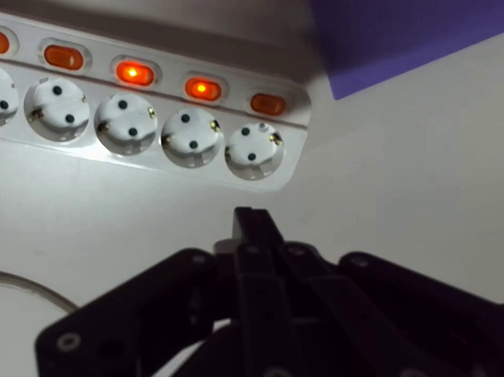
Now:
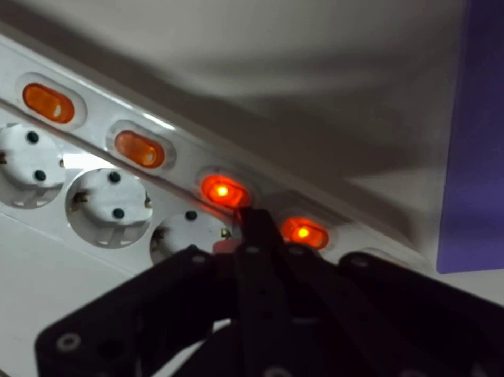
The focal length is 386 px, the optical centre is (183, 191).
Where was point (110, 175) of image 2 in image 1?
[54, 90]
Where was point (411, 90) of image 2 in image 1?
out of view
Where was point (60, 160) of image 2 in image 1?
[12, 83]
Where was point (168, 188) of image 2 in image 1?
[93, 81]
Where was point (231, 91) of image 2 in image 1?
out of view
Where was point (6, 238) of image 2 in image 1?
[0, 168]
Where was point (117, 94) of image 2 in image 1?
[35, 18]
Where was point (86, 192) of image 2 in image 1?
[40, 108]
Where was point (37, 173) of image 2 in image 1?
[1, 103]
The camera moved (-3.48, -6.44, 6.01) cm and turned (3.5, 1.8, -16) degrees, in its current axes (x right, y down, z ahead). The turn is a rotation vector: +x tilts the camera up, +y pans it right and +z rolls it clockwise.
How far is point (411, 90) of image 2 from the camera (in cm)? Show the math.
Match in image 1: out of view, so can't triangulate
Depth ≈ 18.7 cm
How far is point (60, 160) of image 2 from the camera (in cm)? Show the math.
Match in image 1: (12, 83)
Lens distortion: small
Without the rotation = (12, 83) rotated by (-3.5, -1.8, 16) degrees = (34, 62)
Parallax in y = 62 - 160 = -98 px
Pixels from centre = 62 - 191 = -129 px
Depth = (focal length × move down - pixels from centre × move ahead) / parallax = (386 × (-6.44) - (-129) × 6.01) / (-98) = (-2485.84 - (-775.29)) / (-98) = -1710.55 / (-98) = 17.5 cm
